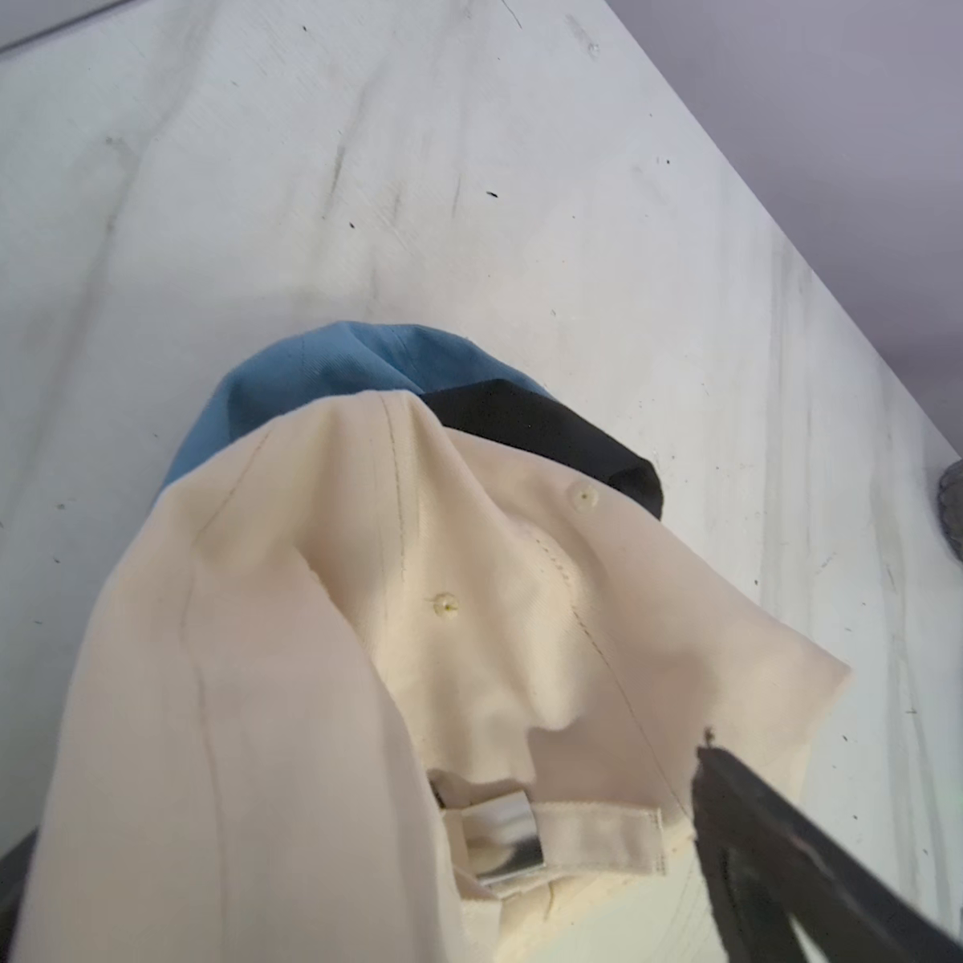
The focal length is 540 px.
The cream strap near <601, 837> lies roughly 8.9 cm from the fingertips.
